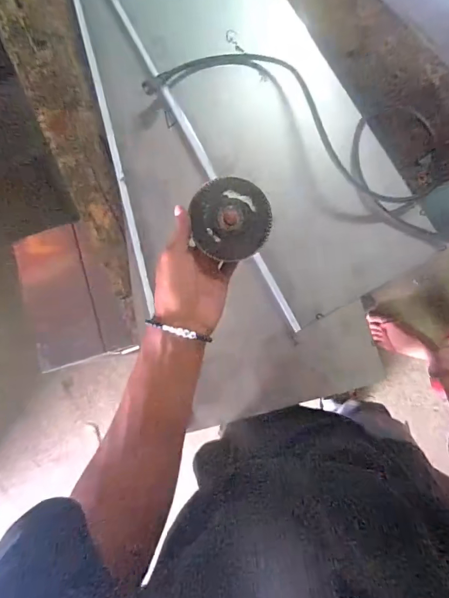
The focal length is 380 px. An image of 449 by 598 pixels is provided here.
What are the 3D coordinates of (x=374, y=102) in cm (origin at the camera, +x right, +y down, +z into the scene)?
(24.5, -32.1, 59.6)

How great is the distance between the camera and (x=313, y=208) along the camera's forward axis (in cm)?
56.3

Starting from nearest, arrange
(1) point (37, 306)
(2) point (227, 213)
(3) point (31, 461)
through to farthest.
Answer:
(2) point (227, 213), (1) point (37, 306), (3) point (31, 461)

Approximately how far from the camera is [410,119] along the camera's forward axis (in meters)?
0.57

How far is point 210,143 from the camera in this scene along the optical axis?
580 millimetres

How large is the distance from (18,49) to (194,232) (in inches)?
20.75

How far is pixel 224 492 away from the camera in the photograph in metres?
0.44

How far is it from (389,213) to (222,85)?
1.080 feet

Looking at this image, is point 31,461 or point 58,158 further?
point 31,461

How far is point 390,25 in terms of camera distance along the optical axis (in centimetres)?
59.7

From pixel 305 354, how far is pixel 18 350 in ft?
4.48

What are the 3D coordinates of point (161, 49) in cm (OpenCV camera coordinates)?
(-10.3, -40.5, 59.0)

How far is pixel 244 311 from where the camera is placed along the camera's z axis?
1.836ft

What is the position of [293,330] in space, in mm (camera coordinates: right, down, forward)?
(99, 43, 554)

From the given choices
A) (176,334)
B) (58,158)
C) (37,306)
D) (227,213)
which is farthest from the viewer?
(37,306)

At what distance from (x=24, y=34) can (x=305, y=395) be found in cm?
75.9

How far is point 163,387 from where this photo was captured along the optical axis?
15.06 inches

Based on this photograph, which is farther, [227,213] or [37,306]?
[37,306]

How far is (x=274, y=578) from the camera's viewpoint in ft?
1.24

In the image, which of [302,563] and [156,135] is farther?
[156,135]

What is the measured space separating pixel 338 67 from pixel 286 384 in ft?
1.71

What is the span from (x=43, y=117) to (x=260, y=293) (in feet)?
1.56

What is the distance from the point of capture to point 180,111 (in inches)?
22.84
